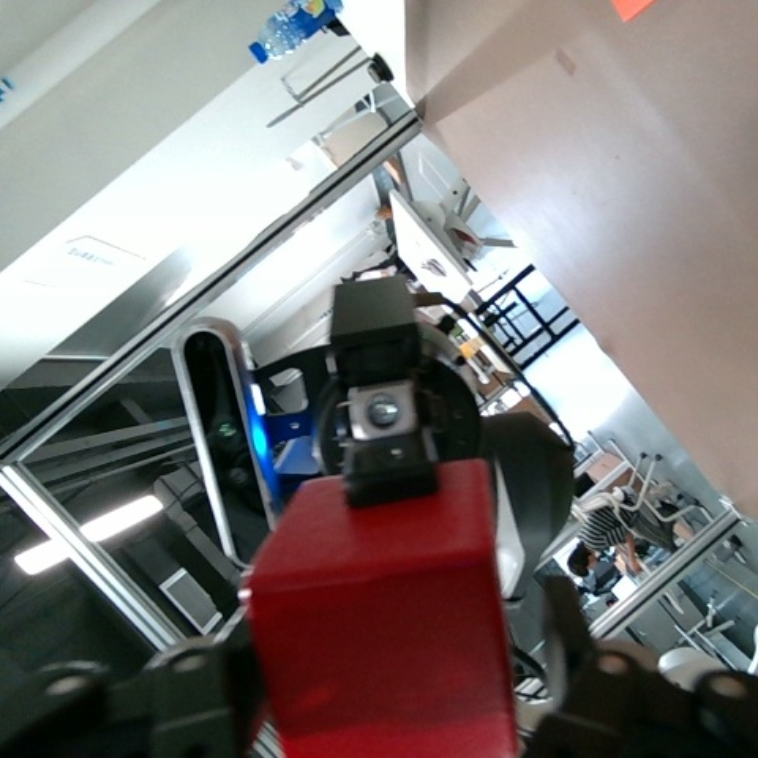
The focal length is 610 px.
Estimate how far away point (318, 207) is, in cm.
133.9
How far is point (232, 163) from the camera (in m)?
2.880
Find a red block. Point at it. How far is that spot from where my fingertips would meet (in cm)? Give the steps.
Where the fingertips would meet: pixel (426, 604), depth ~ 16.4 cm
Red block: pixel (376, 616), depth ~ 11.5 cm
Ahead = object depth - fingertip depth = 11.5 - 16.4 = -4.9 cm
Right of the fingertips ~ -0.6 cm
Down from the fingertips ~ -1.5 cm
Straight-line distance = sqrt(ahead**2 + right**2 + down**2) = sqrt((-4.9)**2 + (-0.6)**2 + (-1.5)**2) = 5.2 cm
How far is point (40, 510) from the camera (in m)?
1.350
